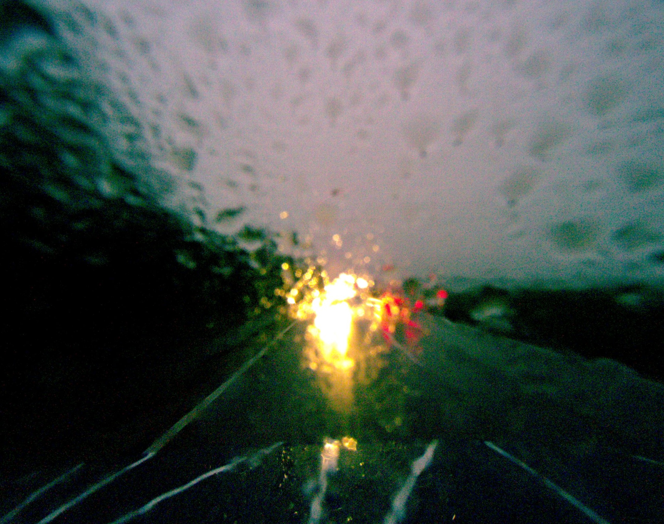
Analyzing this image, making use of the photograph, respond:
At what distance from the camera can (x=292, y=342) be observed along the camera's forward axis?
8978mm

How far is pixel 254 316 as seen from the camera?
19.0 metres

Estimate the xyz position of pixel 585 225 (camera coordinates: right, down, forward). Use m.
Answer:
(1.57, -0.22, 1.90)

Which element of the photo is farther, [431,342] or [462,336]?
[462,336]

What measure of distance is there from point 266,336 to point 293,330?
3.45 ft

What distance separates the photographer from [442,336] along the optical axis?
997cm

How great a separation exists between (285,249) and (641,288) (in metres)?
33.5

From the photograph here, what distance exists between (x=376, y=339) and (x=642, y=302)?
48078 millimetres

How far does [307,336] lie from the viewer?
9930 millimetres

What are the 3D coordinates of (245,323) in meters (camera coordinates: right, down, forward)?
(-4.77, 3.34, 16.27)

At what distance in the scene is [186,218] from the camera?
46.3 feet

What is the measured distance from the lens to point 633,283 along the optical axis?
1.76 metres

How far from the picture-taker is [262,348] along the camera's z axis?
8.56 metres

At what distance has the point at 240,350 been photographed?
8930mm

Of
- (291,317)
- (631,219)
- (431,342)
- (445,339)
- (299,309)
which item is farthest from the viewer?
(299,309)

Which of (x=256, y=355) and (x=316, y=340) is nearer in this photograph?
(x=256, y=355)

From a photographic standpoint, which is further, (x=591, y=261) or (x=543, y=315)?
(x=543, y=315)

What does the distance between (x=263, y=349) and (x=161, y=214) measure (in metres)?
6.91

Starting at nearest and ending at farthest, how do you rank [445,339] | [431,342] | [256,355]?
[256,355] → [431,342] → [445,339]

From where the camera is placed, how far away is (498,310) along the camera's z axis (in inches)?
1181

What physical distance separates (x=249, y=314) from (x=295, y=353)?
1300 cm

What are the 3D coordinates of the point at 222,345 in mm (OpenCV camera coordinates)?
(-3648, 2789, 9854)

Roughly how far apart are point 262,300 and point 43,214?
81.6ft
